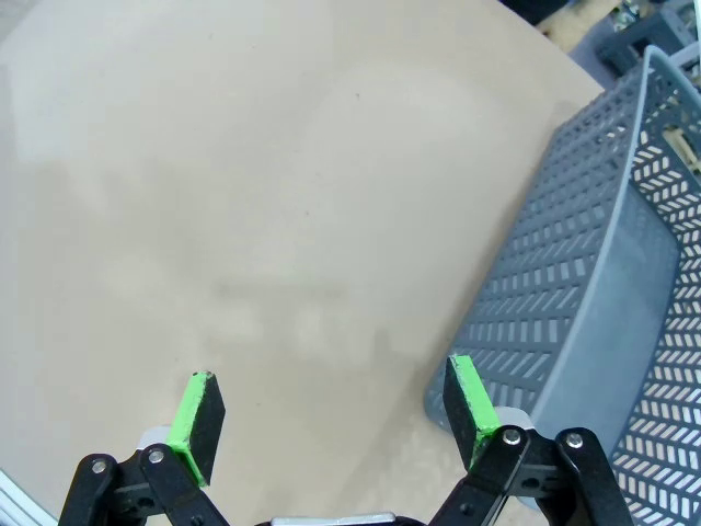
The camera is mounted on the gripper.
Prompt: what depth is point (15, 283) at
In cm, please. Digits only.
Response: 21.0

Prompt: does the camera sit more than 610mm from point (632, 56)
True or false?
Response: true

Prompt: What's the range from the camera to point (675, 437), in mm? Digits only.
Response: 225

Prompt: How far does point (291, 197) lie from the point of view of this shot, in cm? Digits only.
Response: 25.4

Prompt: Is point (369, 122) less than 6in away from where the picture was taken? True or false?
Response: false

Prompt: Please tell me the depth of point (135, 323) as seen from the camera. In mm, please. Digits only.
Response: 226

